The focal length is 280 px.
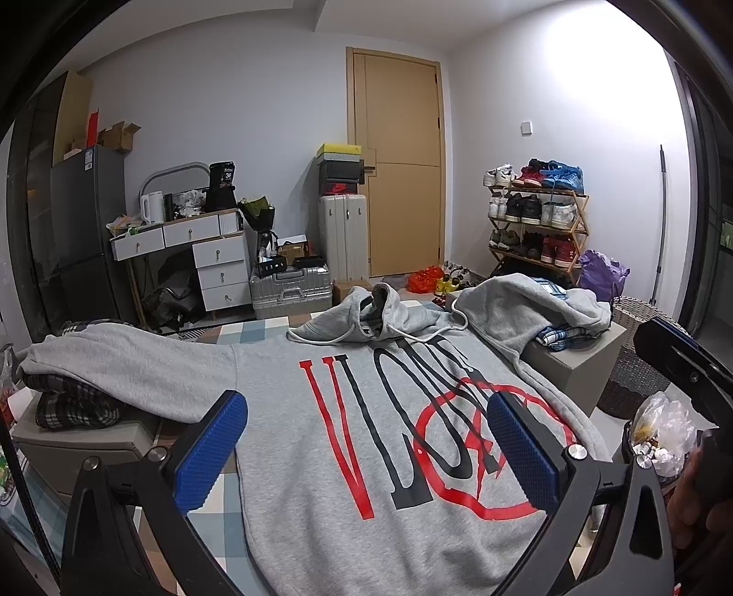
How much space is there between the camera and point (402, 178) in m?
2.030

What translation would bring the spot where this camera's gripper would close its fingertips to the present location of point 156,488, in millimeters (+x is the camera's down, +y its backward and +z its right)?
(10, 85, -52)

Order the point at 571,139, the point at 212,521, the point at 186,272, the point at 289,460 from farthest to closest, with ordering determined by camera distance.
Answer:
the point at 186,272
the point at 571,139
the point at 289,460
the point at 212,521

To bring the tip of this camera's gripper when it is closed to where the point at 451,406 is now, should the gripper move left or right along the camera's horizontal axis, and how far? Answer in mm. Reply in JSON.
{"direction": "right", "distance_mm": 127}

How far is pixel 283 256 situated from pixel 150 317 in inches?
43.57

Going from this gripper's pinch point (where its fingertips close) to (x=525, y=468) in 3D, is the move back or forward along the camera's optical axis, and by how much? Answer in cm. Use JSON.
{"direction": "back", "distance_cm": 6.1}

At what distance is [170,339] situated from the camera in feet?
1.311

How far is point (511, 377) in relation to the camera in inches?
16.79

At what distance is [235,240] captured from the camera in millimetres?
1482

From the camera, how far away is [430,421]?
1.204 feet

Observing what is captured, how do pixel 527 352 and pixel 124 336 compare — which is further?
pixel 527 352

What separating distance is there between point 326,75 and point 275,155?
749mm

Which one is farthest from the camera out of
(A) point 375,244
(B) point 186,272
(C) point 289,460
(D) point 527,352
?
(A) point 375,244

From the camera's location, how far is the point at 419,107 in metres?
1.812

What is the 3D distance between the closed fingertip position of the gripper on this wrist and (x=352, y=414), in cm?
27.9

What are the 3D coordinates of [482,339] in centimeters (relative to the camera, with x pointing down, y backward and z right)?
(5.7, -56.5, 25.0)

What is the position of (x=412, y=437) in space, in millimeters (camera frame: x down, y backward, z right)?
(165, -343, 63)

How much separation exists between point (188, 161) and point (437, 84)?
2052mm

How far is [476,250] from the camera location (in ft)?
6.656

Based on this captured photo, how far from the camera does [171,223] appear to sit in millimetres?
1283

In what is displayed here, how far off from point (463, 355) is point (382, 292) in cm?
20.9

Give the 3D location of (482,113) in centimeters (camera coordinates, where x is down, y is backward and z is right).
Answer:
(-146.8, -156.4, 86.0)

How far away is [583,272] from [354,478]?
1.324 m

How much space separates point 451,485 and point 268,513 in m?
0.202

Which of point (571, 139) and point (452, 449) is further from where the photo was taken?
point (571, 139)

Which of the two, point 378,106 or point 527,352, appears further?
point 378,106

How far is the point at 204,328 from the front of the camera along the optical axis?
61.33 inches
